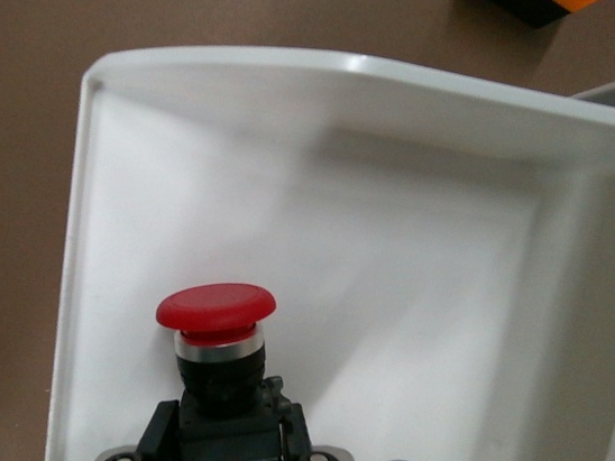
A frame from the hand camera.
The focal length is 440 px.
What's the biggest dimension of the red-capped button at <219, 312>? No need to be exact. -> That's around 37 millimeters.
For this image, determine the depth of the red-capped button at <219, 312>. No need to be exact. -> 130 millimeters from the camera.
